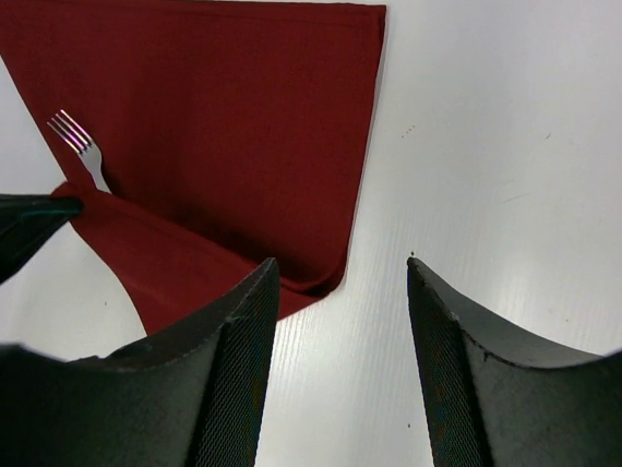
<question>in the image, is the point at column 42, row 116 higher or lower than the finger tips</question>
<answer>higher</answer>
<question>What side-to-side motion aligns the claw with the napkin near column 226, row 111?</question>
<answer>left 10.7cm</answer>
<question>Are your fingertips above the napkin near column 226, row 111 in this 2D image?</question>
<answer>no</answer>
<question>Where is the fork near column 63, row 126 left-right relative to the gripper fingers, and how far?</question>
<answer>left 29.1cm</answer>
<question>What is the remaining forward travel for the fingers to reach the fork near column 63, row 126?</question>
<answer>27.0cm</answer>
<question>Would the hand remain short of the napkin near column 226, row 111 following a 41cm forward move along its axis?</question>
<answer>no</answer>
